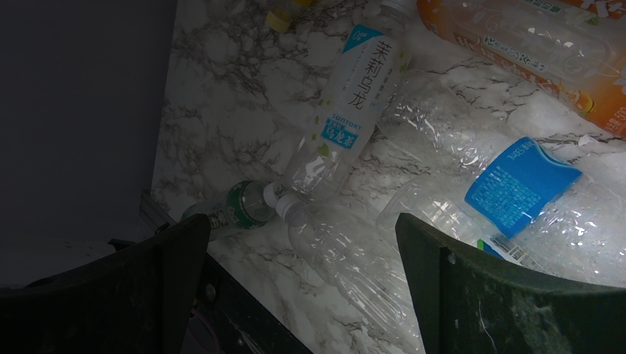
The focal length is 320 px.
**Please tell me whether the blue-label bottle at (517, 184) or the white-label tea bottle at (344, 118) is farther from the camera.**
white-label tea bottle

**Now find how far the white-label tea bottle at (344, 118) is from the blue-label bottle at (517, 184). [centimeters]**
15.1

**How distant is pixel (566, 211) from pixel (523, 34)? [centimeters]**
11.0

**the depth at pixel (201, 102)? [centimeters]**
59.1

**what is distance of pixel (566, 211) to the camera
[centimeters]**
17.8

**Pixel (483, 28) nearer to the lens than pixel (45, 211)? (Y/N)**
Y.

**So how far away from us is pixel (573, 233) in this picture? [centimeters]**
17.8

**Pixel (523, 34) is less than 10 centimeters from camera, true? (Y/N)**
N.

